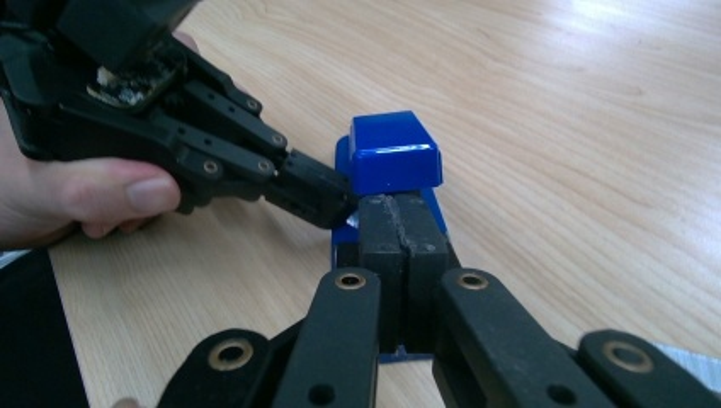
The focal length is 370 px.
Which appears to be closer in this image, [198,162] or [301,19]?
[198,162]

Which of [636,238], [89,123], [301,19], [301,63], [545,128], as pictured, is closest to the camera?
[89,123]

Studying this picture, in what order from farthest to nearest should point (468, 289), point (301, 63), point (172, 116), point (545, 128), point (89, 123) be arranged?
1. point (301, 63)
2. point (545, 128)
3. point (172, 116)
4. point (89, 123)
5. point (468, 289)

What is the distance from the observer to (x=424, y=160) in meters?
0.14

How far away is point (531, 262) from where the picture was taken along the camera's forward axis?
173 millimetres

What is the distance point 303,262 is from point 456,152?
11.4cm

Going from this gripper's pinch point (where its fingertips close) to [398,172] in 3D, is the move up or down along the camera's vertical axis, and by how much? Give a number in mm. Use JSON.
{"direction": "up", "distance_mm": 19}

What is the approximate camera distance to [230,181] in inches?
5.66

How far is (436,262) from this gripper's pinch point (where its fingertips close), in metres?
0.04

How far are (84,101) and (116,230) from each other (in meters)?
0.12

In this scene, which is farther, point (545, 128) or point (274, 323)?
point (545, 128)

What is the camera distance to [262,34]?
35.4 centimetres

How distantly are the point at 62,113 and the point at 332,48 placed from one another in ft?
0.81

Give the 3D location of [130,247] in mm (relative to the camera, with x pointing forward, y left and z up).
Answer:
(201, 125, -24)

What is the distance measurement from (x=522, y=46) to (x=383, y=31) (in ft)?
0.40

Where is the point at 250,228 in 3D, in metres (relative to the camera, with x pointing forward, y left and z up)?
(0.201, 0.059, -0.014)

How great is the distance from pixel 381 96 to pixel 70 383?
0.782 ft

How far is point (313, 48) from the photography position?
1.073 ft

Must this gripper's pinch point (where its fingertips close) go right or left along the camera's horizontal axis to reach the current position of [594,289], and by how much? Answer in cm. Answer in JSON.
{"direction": "right", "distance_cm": 9.4}

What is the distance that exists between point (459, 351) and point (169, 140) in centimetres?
11.4

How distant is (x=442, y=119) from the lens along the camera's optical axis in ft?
0.81

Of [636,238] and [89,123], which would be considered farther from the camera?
[636,238]

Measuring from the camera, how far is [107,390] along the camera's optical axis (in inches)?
6.02

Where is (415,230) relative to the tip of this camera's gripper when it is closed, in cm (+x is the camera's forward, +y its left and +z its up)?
(-2.6, -0.4, 0.0)

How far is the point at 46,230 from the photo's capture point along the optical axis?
155mm

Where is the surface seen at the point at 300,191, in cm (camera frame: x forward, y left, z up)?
(16.0, 2.6, 0.5)

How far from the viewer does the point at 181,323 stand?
0.555 feet
